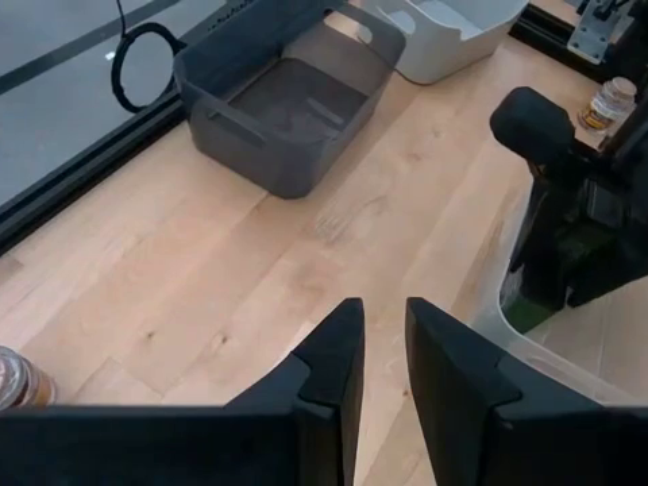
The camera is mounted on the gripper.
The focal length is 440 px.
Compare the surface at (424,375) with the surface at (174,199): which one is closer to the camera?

The surface at (424,375).

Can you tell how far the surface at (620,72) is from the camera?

Around 58 centimetres.

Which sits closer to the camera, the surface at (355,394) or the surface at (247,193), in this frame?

The surface at (355,394).

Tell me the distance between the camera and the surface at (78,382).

Around 29 centimetres.

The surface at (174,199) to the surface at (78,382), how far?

Around 16 centimetres.

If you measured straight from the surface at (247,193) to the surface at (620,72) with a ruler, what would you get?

Around 54 centimetres.

